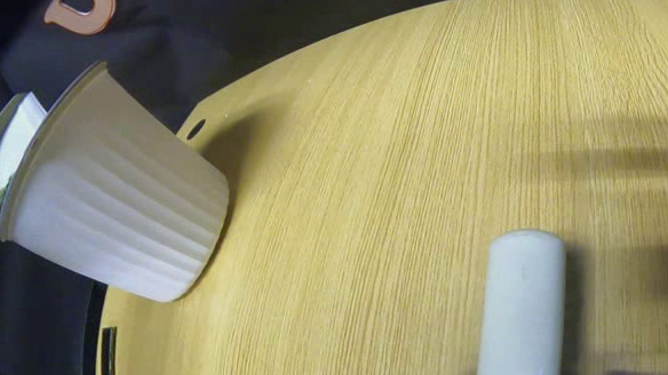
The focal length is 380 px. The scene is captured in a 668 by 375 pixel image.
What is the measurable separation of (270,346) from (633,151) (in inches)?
12.47

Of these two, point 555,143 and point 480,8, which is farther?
point 480,8

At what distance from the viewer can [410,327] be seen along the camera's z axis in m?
0.21

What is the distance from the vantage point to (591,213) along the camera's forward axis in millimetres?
178

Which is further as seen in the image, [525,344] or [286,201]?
[286,201]

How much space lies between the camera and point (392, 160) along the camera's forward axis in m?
0.30

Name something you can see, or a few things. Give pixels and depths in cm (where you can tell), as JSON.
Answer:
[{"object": "white bin", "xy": [113, 198]}, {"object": "wooden desktop", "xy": [622, 175], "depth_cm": 17.9}]

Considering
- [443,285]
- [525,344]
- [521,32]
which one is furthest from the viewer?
[521,32]

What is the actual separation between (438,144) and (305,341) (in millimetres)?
199

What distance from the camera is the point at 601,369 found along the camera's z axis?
0.12 metres

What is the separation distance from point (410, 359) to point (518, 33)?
14.41 inches

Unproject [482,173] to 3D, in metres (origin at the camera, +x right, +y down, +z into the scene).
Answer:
(0.103, -0.013, 0.244)

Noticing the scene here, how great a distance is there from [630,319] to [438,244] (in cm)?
13.2

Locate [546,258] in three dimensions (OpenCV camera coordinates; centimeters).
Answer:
(9.4, 3.5, 14.1)

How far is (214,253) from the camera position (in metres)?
0.39

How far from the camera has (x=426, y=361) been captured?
187 mm

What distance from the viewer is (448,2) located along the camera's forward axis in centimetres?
46.0

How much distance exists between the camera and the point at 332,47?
21.73 inches
